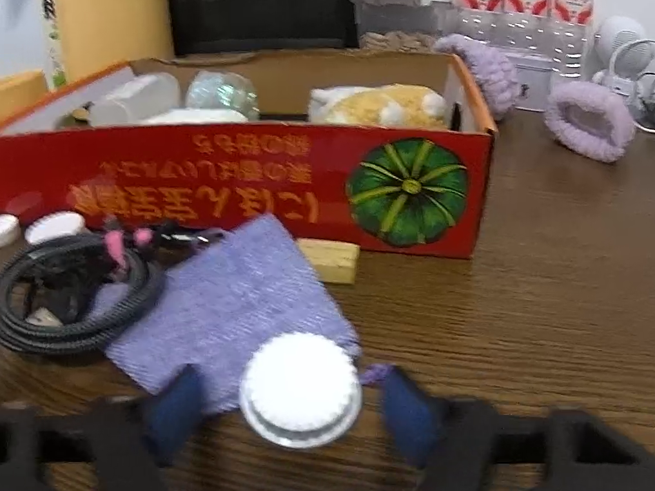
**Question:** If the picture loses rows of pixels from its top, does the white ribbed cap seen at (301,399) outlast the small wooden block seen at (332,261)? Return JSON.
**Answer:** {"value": "yes"}

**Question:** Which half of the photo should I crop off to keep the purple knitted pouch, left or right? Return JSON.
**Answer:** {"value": "right"}

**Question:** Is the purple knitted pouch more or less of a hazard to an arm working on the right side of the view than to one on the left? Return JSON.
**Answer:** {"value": "less"}

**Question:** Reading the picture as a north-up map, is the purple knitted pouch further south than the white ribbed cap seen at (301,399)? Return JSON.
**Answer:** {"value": "no"}

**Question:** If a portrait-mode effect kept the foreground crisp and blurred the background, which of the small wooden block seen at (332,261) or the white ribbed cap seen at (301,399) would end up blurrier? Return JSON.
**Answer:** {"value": "the small wooden block"}

